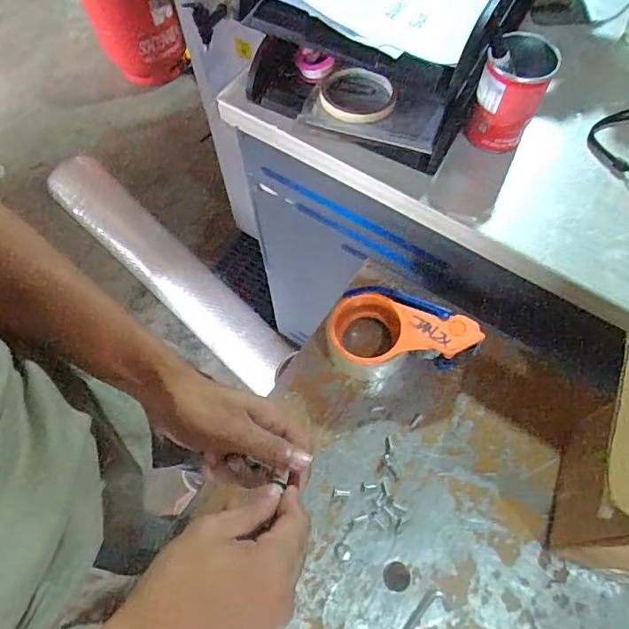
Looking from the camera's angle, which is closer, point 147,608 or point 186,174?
point 147,608

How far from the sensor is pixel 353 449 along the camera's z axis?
1.754 ft

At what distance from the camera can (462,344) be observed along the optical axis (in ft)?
1.713

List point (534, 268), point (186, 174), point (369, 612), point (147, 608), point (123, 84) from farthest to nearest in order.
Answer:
point (123, 84) > point (186, 174) > point (534, 268) > point (369, 612) > point (147, 608)

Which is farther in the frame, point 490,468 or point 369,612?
point 490,468

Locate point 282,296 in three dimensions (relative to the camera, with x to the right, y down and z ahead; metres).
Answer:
(-0.068, -0.038, 1.072)

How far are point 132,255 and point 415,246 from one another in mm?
1009

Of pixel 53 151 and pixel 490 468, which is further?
pixel 53 151

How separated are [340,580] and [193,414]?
0.789ft

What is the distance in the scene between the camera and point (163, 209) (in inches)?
64.17

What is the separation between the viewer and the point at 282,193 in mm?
720

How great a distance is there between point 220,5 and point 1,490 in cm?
81.5

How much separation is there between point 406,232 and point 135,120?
1.422 m

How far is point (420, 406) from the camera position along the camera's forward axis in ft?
1.801

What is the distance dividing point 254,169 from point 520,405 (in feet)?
1.493

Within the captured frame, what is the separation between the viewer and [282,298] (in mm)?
1077

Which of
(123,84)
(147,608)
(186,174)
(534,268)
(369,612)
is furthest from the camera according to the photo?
(123,84)

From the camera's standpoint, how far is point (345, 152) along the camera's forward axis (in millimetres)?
575

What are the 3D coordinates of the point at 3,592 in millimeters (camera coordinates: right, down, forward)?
(-170, 152, 280)

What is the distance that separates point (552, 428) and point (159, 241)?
121.4cm

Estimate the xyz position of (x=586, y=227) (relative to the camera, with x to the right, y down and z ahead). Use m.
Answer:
(0.277, -0.089, 0.522)

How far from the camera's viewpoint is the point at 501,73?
19.26 inches

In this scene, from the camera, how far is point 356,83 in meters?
0.595
